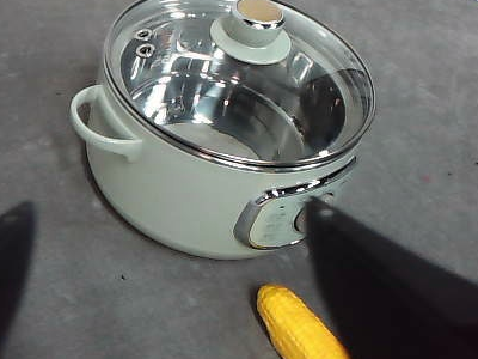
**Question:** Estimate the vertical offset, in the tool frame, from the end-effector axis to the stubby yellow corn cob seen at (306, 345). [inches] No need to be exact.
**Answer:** It's 9 inches down in the gripper's frame.

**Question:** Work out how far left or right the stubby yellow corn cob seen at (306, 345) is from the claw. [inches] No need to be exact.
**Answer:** 4 inches right.

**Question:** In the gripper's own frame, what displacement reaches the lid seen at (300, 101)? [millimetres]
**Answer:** You'd move 134 millimetres right, 117 millimetres down and 410 millimetres forward.

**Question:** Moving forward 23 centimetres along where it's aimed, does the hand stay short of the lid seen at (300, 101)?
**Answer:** Yes.

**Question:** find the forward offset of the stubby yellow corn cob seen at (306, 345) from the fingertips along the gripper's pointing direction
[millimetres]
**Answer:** 203 millimetres.

